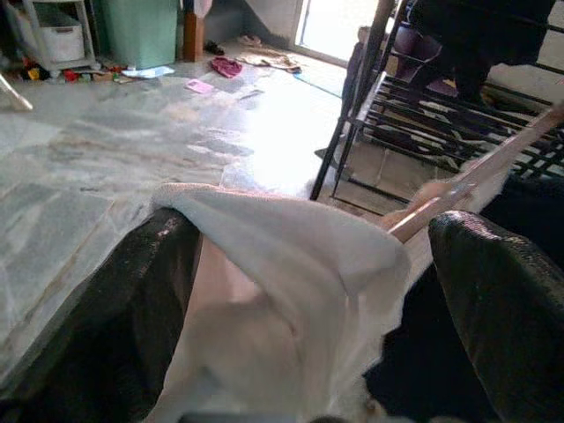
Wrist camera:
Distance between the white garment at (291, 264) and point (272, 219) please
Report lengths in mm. 14
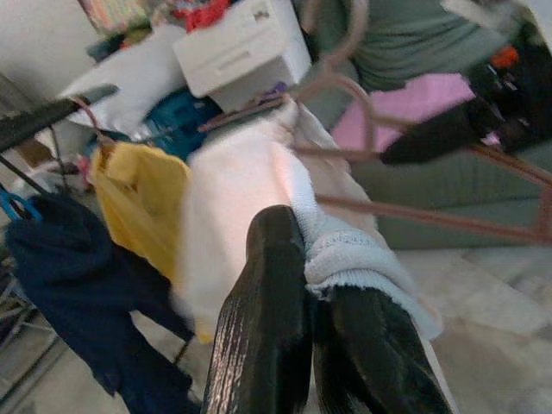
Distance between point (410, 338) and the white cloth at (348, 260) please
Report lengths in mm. 17
